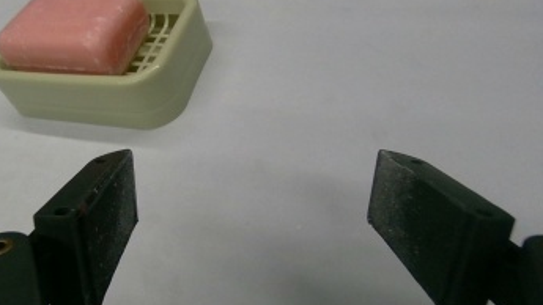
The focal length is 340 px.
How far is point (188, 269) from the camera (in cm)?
14.2
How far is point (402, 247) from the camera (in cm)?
8.7
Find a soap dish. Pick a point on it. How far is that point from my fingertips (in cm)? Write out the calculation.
Where the fingertips would meet: at (251, 178), depth: about 11.2 cm
Soap dish: at (167, 80), depth: about 17.5 cm
Ahead = object depth - fingertip depth = 17.5 - 11.2 = 6.3 cm
Right of the fingertips: about -3.8 cm
Down from the fingertips: about -4.6 cm
Distance = sqrt(ahead^2 + right^2 + down^2) = sqrt(6.3^2 + (-3.8)^2 + (-4.6)^2) = 8.7 cm
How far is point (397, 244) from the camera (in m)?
0.089
